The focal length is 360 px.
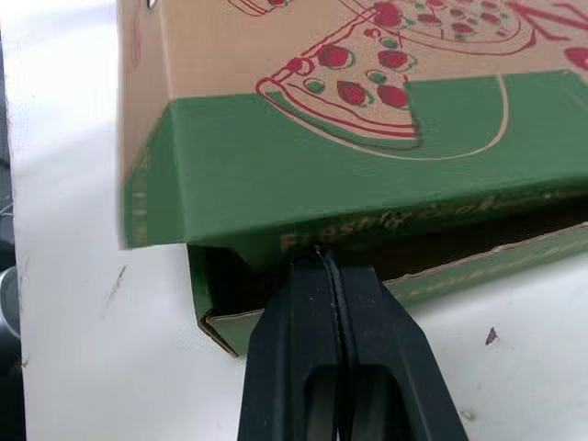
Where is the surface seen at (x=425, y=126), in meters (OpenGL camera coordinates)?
(0.036, 0.026, -0.099)

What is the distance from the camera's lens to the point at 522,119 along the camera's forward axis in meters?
0.106

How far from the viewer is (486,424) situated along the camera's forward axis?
0.121 metres

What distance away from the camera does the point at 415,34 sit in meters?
0.127

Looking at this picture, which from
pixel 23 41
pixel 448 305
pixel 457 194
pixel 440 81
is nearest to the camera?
pixel 457 194

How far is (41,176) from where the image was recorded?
18.5cm

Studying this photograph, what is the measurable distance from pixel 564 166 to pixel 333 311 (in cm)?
7.8

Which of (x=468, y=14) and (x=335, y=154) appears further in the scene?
(x=468, y=14)

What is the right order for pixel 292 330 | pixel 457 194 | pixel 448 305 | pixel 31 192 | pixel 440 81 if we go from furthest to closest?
pixel 31 192, pixel 448 305, pixel 440 81, pixel 457 194, pixel 292 330

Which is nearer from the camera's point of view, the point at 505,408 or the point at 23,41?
the point at 505,408

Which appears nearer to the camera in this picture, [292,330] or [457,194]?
[292,330]

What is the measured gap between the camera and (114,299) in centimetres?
14.9

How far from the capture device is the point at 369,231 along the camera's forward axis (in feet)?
0.308

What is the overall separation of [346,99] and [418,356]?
0.071 m

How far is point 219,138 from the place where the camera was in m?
0.089

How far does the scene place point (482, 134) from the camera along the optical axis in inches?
3.95

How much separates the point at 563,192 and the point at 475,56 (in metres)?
0.055

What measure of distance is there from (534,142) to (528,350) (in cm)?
8.0

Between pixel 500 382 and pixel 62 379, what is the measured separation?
0.160 m

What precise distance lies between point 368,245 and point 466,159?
3.5 cm

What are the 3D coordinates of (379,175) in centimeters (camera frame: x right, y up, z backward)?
(2.0, 1.1, -8.7)

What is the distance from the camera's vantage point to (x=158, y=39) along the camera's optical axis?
111mm

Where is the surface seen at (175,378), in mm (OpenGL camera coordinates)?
(-44, -58, -132)
